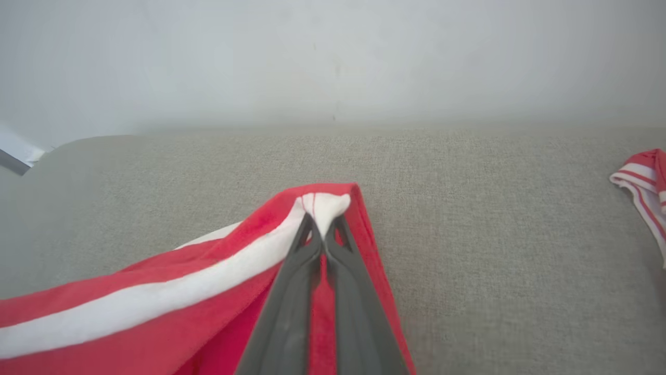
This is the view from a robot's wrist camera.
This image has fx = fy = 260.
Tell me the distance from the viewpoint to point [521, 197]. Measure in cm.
23 cm.
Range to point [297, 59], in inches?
14 in.
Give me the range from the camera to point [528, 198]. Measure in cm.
23 cm.
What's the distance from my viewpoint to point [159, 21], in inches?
14 in.
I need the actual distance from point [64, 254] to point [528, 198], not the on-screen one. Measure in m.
0.46 m.
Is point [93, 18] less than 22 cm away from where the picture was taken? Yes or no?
No.
